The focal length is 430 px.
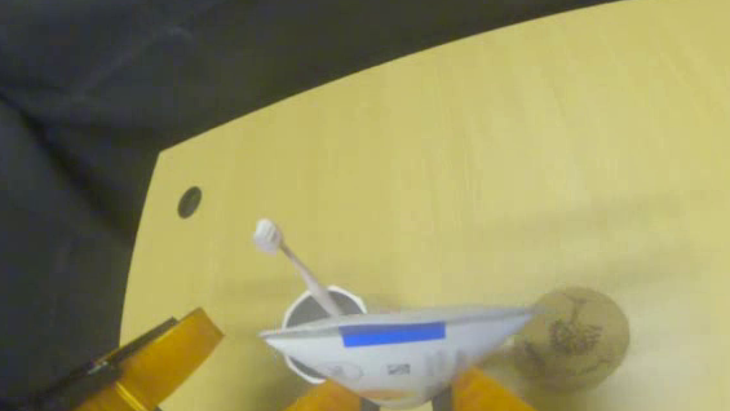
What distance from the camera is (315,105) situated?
21.70 inches

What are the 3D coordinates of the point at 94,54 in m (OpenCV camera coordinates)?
(-0.473, -0.300, 0.589)

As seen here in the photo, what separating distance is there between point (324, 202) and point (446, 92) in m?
0.188

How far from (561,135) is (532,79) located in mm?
89

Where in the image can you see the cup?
[302,314]

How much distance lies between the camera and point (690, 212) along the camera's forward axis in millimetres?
254

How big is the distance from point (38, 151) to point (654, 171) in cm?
104.8

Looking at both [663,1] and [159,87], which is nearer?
[663,1]

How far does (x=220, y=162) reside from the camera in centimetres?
60.1

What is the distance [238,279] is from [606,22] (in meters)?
0.529

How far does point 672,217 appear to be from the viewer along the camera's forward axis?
26.1 centimetres

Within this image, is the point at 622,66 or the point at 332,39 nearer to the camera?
the point at 622,66

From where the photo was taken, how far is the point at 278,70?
622 millimetres

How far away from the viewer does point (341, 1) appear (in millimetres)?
502

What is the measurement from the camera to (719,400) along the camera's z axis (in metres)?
0.179

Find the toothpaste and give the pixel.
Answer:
(401, 348)

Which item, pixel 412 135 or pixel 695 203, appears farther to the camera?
pixel 412 135

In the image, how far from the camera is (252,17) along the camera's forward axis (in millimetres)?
534

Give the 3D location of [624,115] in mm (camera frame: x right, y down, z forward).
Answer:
(229, -94, 321)
